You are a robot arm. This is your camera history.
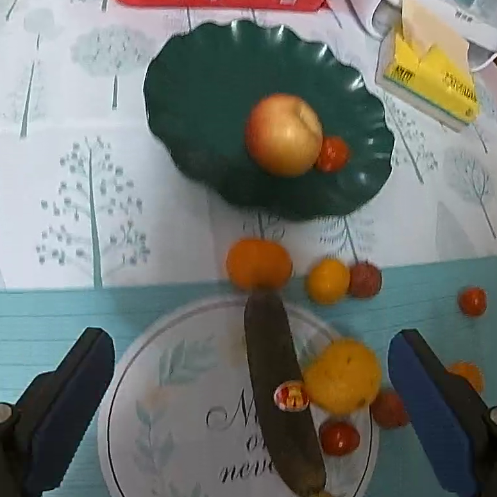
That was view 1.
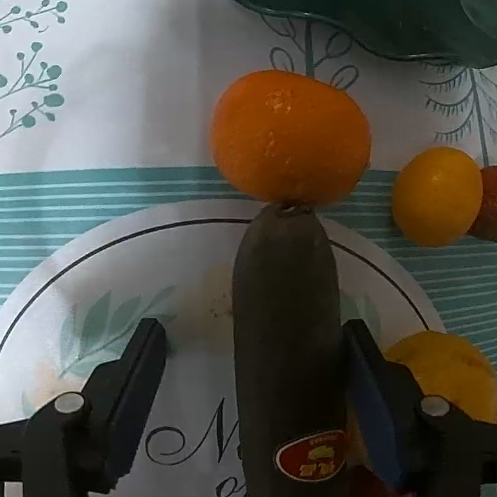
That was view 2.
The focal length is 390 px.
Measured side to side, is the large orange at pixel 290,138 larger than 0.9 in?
yes

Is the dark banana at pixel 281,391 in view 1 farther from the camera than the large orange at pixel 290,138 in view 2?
yes

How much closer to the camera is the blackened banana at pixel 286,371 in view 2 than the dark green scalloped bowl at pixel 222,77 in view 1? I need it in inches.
10.7

